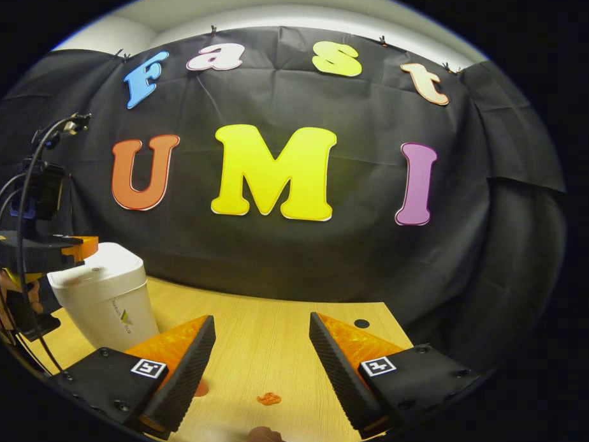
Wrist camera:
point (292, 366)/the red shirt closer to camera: not visible
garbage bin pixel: (106, 294)
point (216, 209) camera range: 583 mm
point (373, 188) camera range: 580 mm
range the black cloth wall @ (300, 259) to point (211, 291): 350 mm
